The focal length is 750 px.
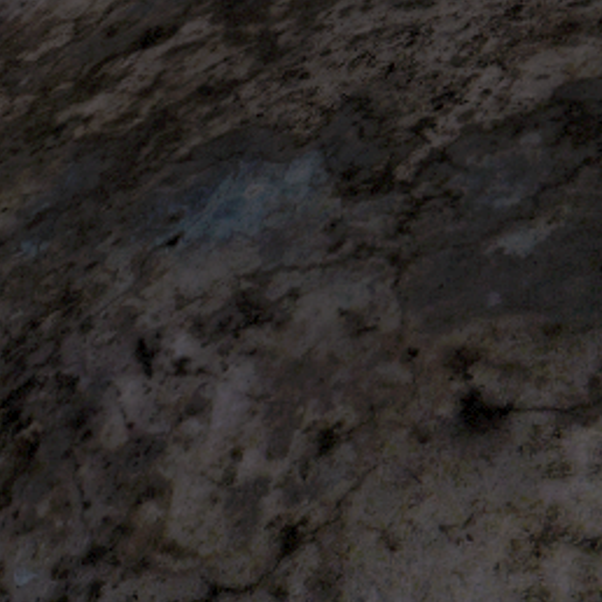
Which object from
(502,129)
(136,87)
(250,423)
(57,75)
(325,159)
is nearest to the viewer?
(250,423)

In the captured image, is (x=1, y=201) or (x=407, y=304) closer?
(x=407, y=304)

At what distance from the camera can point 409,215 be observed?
2.67 meters

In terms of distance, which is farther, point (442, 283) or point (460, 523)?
point (442, 283)

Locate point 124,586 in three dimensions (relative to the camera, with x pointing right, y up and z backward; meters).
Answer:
(-0.50, -0.77, -2.17)

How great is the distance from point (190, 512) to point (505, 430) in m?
0.88

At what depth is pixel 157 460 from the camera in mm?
2410

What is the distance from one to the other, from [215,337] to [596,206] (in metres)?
1.25

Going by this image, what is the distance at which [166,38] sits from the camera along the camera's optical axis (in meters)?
4.81

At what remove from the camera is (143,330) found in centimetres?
285

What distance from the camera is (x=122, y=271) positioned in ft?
10.4

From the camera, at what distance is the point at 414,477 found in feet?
6.73

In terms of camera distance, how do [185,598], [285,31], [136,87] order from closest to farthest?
[185,598]
[285,31]
[136,87]

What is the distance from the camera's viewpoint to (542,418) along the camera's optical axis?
2022mm

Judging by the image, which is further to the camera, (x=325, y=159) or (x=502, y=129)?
(x=325, y=159)

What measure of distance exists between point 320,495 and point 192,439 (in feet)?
1.59

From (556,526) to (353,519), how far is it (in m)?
0.46

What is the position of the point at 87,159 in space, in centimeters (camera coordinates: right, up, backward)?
(-122, 81, -407)

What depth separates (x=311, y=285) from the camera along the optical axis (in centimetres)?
264

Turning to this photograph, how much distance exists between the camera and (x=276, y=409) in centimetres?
236

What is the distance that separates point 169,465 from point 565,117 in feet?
5.70

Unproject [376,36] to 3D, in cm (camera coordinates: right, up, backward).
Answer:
(36, 129, -359)

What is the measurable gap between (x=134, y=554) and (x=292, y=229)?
4.14ft
